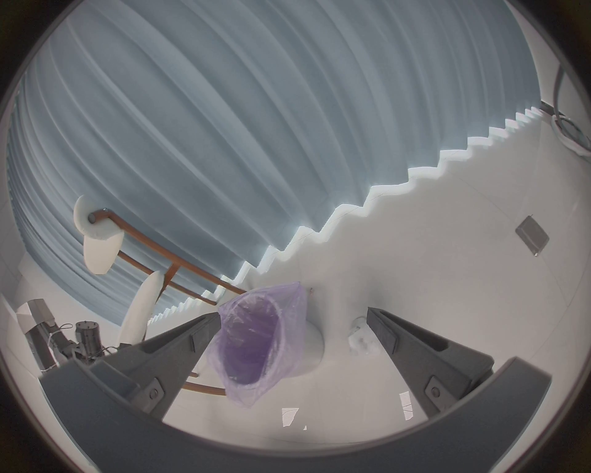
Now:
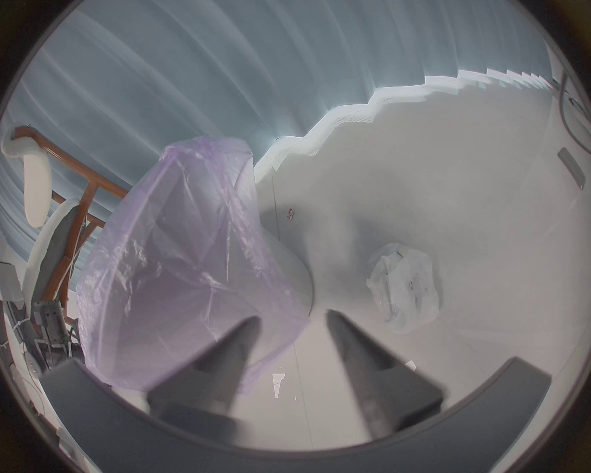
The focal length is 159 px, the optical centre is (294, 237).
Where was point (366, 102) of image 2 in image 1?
[362, 204]
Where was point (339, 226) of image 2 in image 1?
[338, 303]
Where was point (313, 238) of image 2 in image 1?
[324, 309]
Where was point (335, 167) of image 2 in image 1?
[338, 263]
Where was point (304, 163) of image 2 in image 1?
[319, 253]
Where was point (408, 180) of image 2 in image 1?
[377, 279]
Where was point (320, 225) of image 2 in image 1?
[328, 301]
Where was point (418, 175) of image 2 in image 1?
[384, 275]
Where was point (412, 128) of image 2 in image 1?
[389, 233]
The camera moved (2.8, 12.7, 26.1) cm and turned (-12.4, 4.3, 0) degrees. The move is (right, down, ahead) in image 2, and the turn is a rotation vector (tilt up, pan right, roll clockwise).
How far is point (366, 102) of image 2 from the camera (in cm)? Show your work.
Same point in image 1: (362, 204)
Lens distortion: too large to triangulate
Depth by eye ~ 37.1 cm
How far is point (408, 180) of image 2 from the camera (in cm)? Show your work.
Same point in image 1: (377, 279)
Lens distortion: too large to triangulate
Depth by eye ~ 23.2 cm
